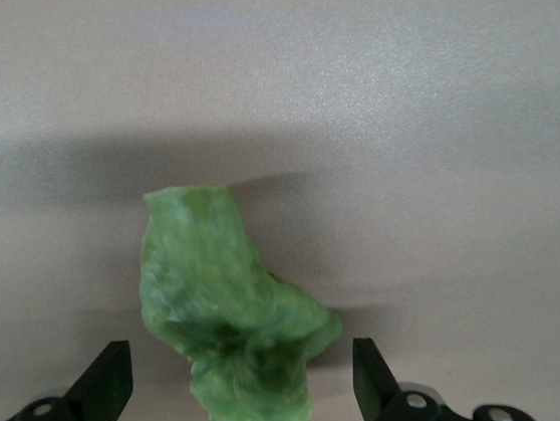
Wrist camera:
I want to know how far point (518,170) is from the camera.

0.161 meters

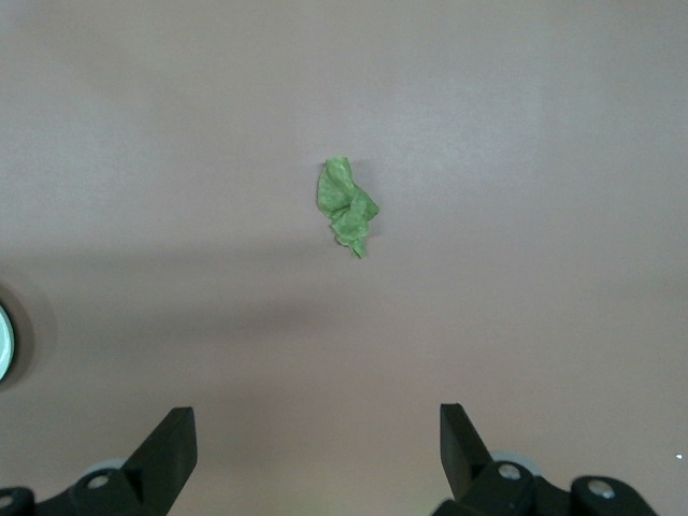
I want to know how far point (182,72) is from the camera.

0.560 meters

